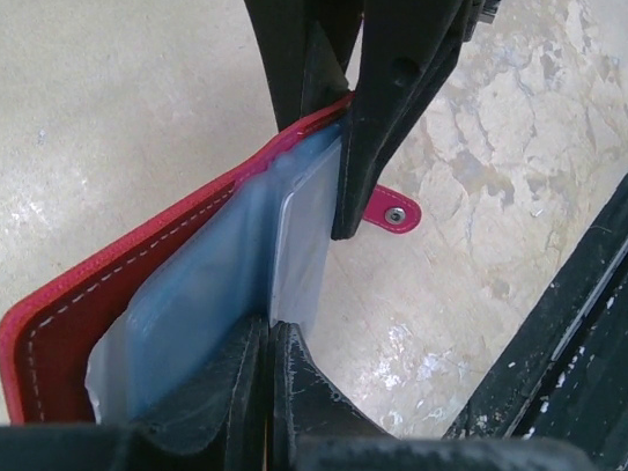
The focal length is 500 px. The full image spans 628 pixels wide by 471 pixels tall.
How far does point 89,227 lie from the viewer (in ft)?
0.724

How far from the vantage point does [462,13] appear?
0.408 ft

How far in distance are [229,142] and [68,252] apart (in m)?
0.096

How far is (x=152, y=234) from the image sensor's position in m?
0.095

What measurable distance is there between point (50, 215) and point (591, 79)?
387 millimetres

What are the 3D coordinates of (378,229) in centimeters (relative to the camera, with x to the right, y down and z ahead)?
(3.5, -0.3, 27.7)

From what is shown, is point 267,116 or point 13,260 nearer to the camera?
point 13,260

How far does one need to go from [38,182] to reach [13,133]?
26mm

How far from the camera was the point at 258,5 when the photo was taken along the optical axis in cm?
12.8

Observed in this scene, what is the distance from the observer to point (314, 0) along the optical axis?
0.411 feet

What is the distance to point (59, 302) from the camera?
3.11 inches

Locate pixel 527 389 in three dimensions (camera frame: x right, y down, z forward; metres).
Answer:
(0.121, 0.088, 0.285)

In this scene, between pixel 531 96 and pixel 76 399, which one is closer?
pixel 76 399

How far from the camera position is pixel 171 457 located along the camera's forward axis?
0.039m

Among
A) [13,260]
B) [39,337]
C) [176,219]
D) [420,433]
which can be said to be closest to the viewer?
[39,337]

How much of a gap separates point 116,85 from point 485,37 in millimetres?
254

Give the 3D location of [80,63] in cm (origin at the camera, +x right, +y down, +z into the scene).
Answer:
(-11.5, -8.5, 24.3)

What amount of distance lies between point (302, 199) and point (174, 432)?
83mm

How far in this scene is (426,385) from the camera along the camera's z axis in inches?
10.21

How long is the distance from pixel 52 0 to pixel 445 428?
29.5 cm

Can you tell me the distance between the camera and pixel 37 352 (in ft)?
0.257

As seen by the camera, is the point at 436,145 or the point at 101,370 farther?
the point at 436,145

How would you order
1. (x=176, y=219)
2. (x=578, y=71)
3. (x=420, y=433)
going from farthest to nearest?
(x=578, y=71) → (x=420, y=433) → (x=176, y=219)
